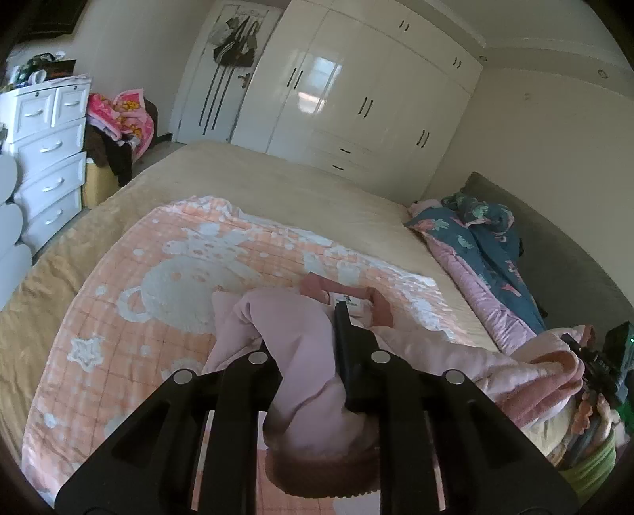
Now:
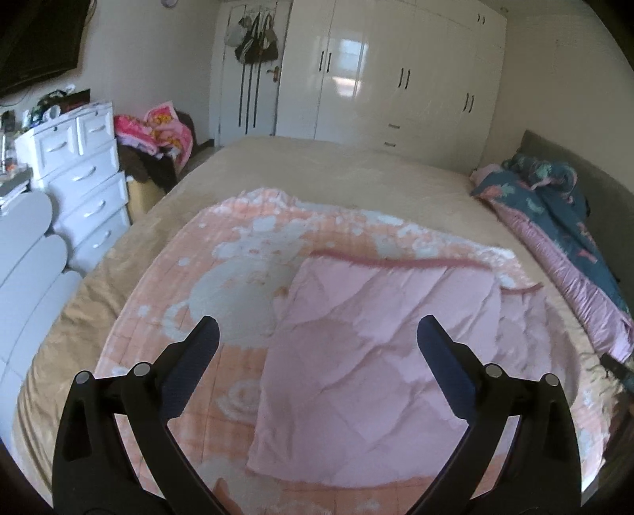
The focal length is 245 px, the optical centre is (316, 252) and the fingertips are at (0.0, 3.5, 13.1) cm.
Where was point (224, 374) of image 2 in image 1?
[167, 352]
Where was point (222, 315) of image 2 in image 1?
[168, 302]
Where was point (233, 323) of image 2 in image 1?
[177, 310]
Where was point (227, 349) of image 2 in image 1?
[171, 332]
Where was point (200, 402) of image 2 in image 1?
[147, 373]
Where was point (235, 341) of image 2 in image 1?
[177, 326]
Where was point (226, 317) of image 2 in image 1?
[171, 304]
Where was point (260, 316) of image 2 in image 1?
[199, 307]
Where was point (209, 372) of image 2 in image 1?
[155, 349]
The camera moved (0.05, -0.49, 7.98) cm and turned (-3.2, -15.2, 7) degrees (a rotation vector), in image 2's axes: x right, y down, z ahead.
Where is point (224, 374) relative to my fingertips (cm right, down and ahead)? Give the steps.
In image 1: (167, 352)
Lens distortion: too large to triangulate
Depth by eye ≈ 27.5 cm
Right of the camera ≈ -12.1 cm
Down from the camera ≈ 16.0 cm
Offset = (right, down, depth) - fingertips = (-12.1, 16.0, 27.5) - (0.0, 3.5, 13.1) = (-12.1, 12.5, 14.4) cm
Between the fingers? no
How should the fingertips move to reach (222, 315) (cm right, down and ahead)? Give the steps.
In image 1: (168, 302)
Lens distortion: too large to triangulate
Depth by eye ≈ 34.8 cm
Right of the camera ≈ -14.5 cm
Down from the camera ≈ 9.7 cm
Offset = (right, down, depth) - fingertips = (-14.5, 9.7, 34.8) - (0.0, 3.5, 13.1) = (-14.5, 6.2, 21.7) cm
Between the fingers? no
